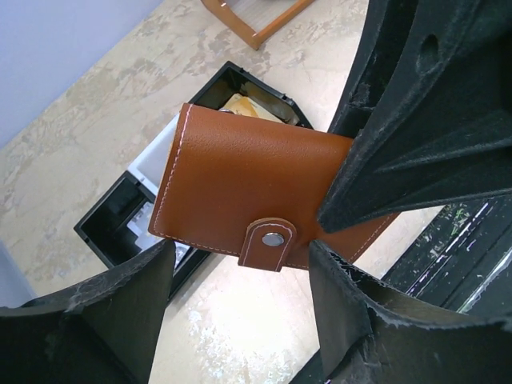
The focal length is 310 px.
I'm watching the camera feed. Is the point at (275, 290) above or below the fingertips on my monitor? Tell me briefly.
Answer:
In the camera image, the point at (275, 290) is below the fingertips.
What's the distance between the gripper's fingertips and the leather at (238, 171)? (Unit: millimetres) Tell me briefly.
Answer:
The distance from the fingertips to the leather at (238, 171) is 48 mm.
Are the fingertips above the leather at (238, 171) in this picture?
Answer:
No.
